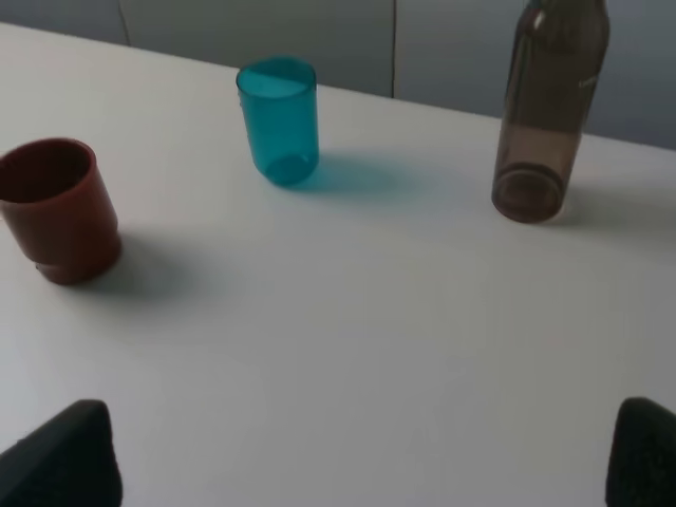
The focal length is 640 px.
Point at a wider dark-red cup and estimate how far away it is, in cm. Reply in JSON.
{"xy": [56, 209], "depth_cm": 40.3}
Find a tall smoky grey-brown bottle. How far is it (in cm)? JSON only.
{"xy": [546, 115], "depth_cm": 42.2}
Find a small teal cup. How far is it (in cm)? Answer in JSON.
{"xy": [280, 120], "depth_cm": 47.9}
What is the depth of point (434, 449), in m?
0.347
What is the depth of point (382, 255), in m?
0.458
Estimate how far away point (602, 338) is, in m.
0.401
